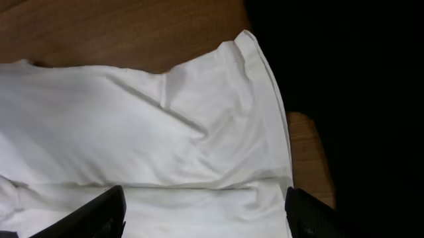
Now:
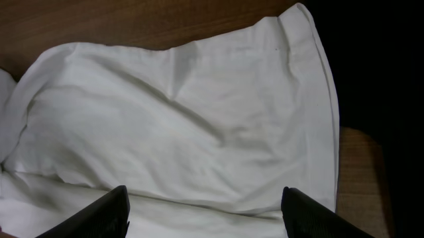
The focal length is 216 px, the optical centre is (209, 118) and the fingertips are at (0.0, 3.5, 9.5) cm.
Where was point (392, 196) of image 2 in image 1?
[328, 158]
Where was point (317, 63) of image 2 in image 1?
[262, 68]
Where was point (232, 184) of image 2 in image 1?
[214, 167]
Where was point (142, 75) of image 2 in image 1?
[142, 89]
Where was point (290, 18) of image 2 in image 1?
[241, 40]
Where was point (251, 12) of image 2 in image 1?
[215, 38]
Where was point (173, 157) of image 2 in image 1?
[168, 152]
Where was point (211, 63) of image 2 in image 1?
[192, 78]
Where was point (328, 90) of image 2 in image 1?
[272, 86]
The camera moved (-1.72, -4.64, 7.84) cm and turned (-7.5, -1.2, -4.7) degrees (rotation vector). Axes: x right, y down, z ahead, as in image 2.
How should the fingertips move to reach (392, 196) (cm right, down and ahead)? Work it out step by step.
In image 1: (328, 158)
Lens distortion: small
Corrected for the turn = (328, 158) rotated by (7.5, 1.2, 4.7) degrees = (329, 139)
Disparity in x = 329 − 392 = -63 px
Pixels from centre = 329 − 209 = 120 px
Depth = (focal length × move right − pixels from centre × move ahead) / disparity = (216 × (-1.72) − 120 × 7.84) / (-63) = (-371.52 − 940.8) / (-63) = -1312.32 / (-63) = 20.8 cm
Right of the camera ≈ 17.9 cm
Down from the camera ≈ 7.6 cm
Offset = (right, down, depth) − fingertips = (17.9, 7.6, 20.8) − (0.0, 3.5, 9.5) = (17.9, 4.1, 11.3) cm
If I closed now, would that point be between the fingertips? no
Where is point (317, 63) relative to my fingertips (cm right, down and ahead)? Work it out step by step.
In image 1: (262, 68)
Lens distortion: small
Corrected for the turn = (262, 68) rotated by (7.5, 1.2, 4.7) degrees = (274, 42)
Disparity in x = 274 − 317 = -43 px
Pixels from centre = 274 − 209 = 65 px
Depth = (focal length × move right − pixels from centre × move ahead) / disparity = (216 × (-1.72) − 65 × 7.84) / (-43) = (-371.52 − 509.6) / (-43) = -881.12 / (-43) = 20.5 cm
Right of the camera = (x − centre x) × depth / focal length = (317 − 209) × 20.5 / 216 = 10.2 cm
Down from the camera = (y − centre y) × depth / focal length = (63 − 118) × 20.5 / 216 = -5.2 cm
Offset = (right, down, depth) − fingertips = (10.2, -5.2, 20.5) − (0.0, 3.5, 9.5) = (10.2, -8.7, 11.0) cm
If I closed now, would that point be between the fingertips? no
